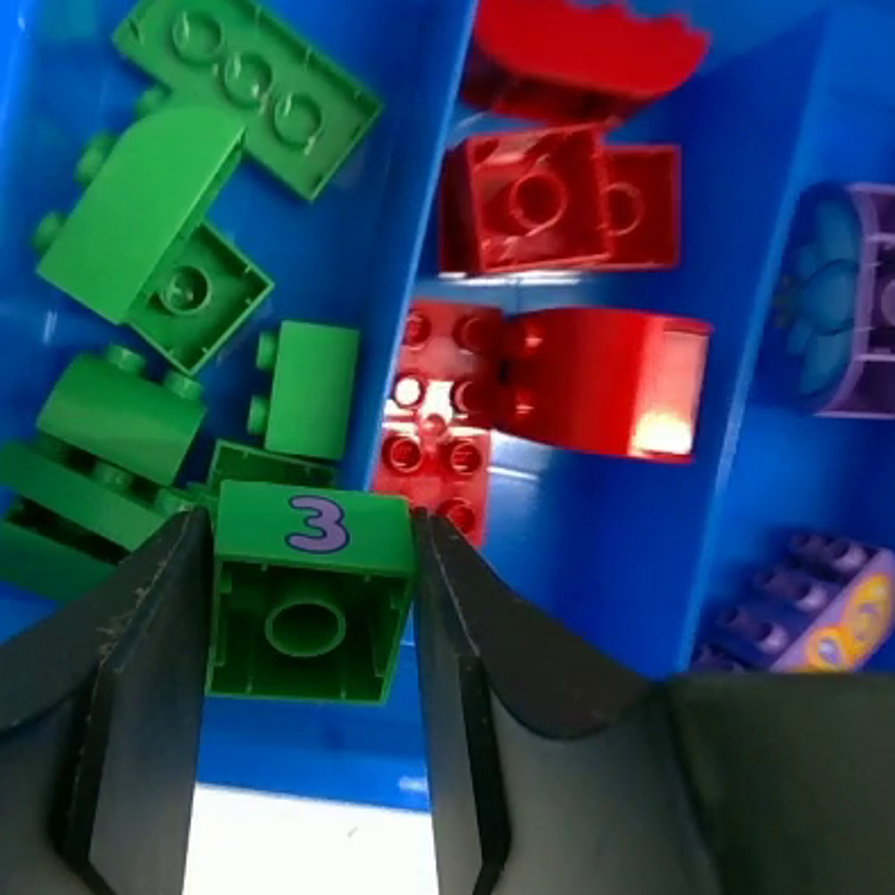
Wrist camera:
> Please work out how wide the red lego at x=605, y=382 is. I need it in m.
0.031 meters
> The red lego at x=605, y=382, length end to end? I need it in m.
0.045 meters
